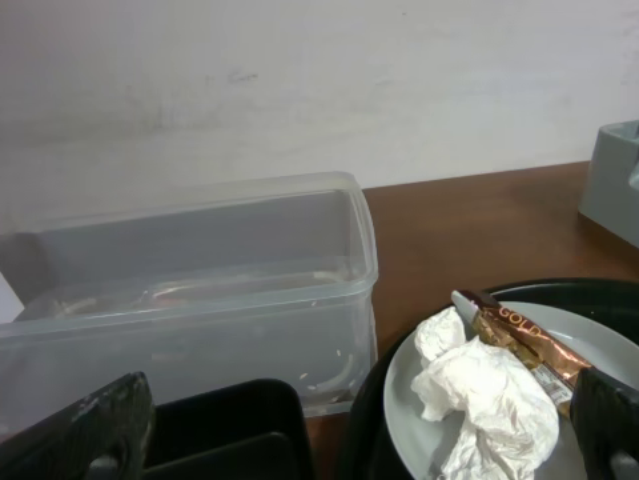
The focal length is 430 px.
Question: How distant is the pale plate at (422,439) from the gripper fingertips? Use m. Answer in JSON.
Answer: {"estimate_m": 0.200}

